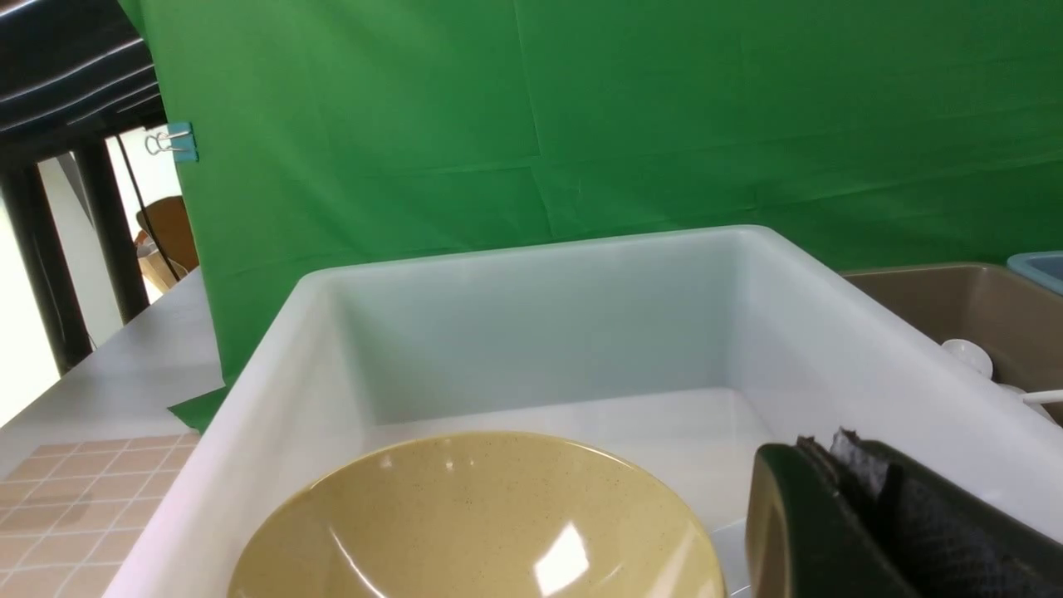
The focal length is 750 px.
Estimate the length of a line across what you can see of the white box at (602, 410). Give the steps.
True size ~ 40.7 cm
Endpoints: (217, 414), (1027, 406)
Size in the image = sqrt((1027 - 217)**2 + (414 - 406)**2) = 810 px
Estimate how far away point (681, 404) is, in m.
0.672
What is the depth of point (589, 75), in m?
0.637
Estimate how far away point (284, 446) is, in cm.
45.5
